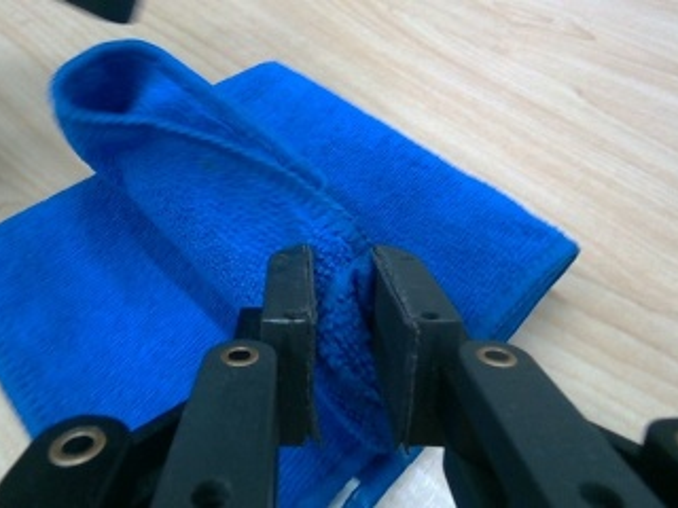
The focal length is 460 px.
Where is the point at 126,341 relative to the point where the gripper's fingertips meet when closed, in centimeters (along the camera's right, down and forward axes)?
(-5.7, 1.8, 0.8)

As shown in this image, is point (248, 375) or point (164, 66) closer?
point (248, 375)

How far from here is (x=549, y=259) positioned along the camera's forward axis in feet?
0.441

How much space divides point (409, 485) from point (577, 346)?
0.228 feet

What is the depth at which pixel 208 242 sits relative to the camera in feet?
0.344

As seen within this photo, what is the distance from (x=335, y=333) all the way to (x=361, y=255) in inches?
0.76

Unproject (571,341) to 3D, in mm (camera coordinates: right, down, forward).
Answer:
(72, 28, 151)

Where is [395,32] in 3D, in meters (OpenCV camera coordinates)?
(0.031, -0.124, 0.260)

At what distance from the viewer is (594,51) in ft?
0.827

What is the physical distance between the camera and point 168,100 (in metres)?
0.135

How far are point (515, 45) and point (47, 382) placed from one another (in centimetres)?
26.5

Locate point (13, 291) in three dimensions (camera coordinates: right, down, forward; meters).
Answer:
(-0.104, 0.012, 0.138)

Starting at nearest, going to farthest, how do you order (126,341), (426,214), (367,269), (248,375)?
(248,375), (367,269), (126,341), (426,214)

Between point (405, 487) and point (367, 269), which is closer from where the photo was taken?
point (367, 269)

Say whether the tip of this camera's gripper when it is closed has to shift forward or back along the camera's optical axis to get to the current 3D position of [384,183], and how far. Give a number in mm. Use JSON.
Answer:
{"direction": "forward", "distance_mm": 45}

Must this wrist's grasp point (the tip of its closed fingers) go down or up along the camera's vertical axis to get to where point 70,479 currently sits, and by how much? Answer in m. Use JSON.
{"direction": "down", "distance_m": 0.018}

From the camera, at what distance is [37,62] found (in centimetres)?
23.9

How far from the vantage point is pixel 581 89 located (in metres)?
0.231

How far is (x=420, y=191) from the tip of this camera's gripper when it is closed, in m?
0.056

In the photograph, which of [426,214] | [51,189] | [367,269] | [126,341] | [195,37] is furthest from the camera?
[195,37]

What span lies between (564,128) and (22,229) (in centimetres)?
22.5

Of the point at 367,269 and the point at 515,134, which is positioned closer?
the point at 367,269

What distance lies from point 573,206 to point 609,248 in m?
0.022

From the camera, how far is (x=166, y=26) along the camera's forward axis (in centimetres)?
26.2

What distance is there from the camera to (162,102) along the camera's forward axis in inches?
5.29

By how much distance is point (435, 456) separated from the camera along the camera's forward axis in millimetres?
128

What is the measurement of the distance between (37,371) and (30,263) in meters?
0.038
